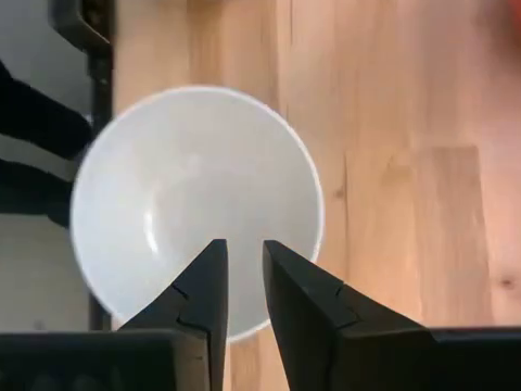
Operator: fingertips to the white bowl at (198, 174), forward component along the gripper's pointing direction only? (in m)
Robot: 0.161 meters
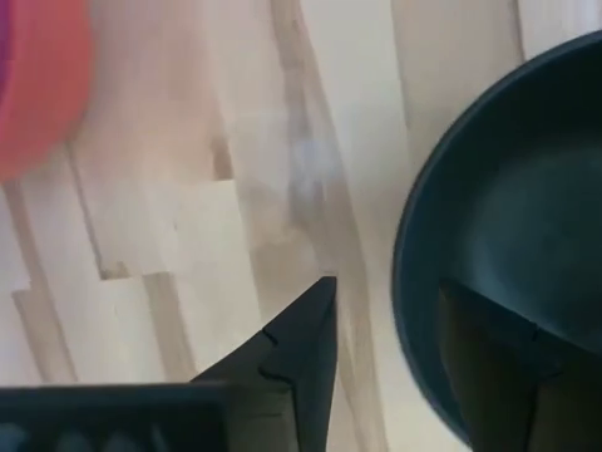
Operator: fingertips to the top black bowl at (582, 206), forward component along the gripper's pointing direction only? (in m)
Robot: 0.070 meters
